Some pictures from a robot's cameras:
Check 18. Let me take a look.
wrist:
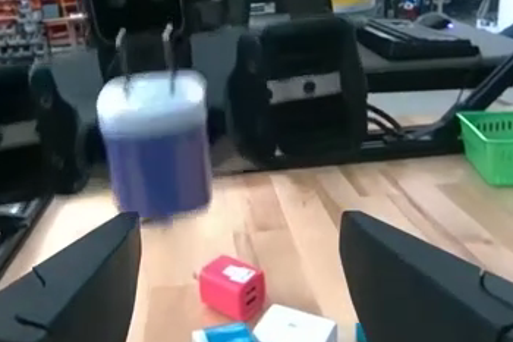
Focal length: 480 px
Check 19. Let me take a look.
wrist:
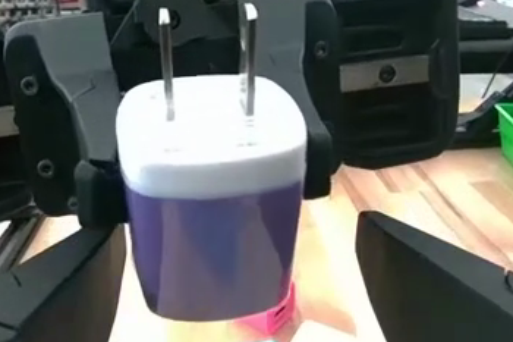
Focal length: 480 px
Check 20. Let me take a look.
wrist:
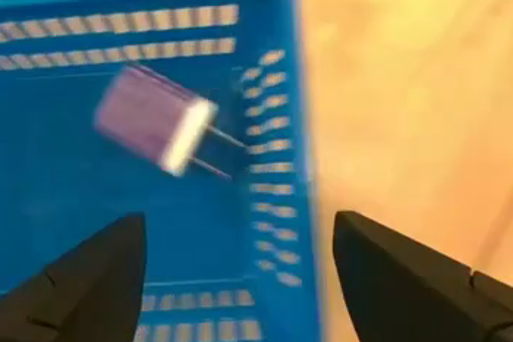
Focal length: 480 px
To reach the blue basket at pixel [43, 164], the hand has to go left.
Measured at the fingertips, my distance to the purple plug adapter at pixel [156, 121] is 0.067 m.
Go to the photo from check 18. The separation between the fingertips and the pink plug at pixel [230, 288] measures 0.244 m.
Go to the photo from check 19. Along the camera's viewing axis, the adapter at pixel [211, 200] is 0.078 m out.
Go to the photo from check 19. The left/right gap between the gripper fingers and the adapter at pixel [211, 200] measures 0.008 m left.
